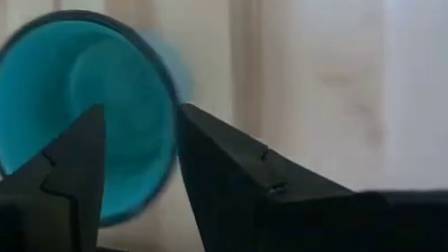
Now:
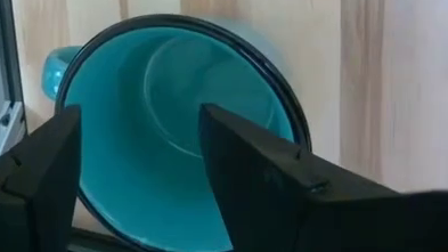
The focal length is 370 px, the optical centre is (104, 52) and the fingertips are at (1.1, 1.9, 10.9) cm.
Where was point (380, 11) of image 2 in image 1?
[259, 26]
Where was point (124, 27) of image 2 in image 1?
[52, 18]
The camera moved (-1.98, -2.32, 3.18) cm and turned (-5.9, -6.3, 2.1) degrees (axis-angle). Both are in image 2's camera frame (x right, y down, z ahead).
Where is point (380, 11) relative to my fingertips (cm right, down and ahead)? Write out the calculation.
Same point in image 1: (259, 26)
Lens distortion: small
With the camera's turn undone = (259, 26) rotated by (5.9, 6.3, -2.1) degrees = (310, -22)
Shift in x = 310 - 380 = -70 px
Pixels from centre = 310 - 104 = 206 px
Depth = (focal length · move right - pixels from centre · move ahead) / shift = (370 · (-1.98) - 206 · 3.18) / (-70) = (-732.6 - 655.08) / (-70) = -1387.68 / (-70) = 19.8 cm
Right of the camera ≈ 14.9 cm
Down from the camera ≈ -2.2 cm
From the fingertips = (right, down, depth) - fingertips = (14.9, -2.2, 19.8) - (1.1, 1.9, 10.9) = (13.8, -4.1, 8.9) cm
Would the fingertips close on that exact spot? no
